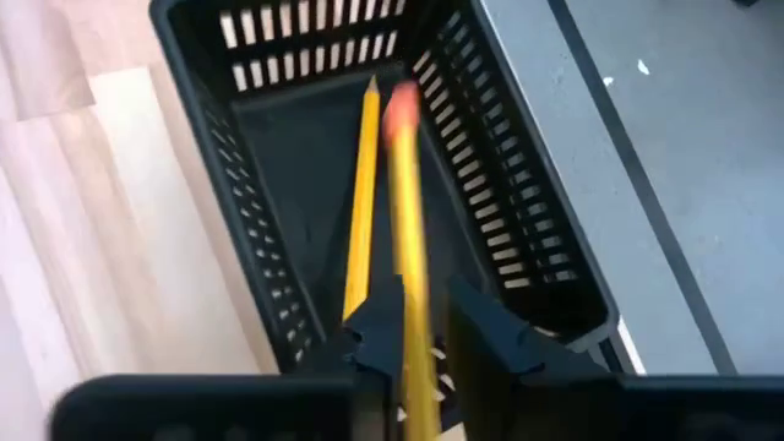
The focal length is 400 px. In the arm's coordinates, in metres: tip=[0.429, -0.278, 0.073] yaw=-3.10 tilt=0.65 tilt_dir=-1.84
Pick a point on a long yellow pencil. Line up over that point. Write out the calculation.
Long yellow pencil: at (358, 275)
Where the gripper would land: (378, 304)
Error right in the picture ≈ -0.016 m
Error up in the picture ≈ 0.008 m
Picture right, in the arm's axes = (cos(yaw), sin(yaw)) = (cos(-3.10), sin(-3.10)) = (-0.999, -0.042)
Picture up, in the arm's axes = (-sin(yaw), cos(yaw)) = (0.042, -0.999)
Move = error right × picture right + error up × picture up = -0.016 × (-0.999, -0.042) + 0.008 × (0.042, -0.999) = (0.016, -0.007) m
Goal = tip + move = (0.429, -0.278) + (0.016, -0.007) = (0.445, -0.285) m
Distance to move = √(0.016² + (-0.007)²) = 0.017 m
Lined up to begin with (within 0.02 m)? 0.017 < 0.02, so yes
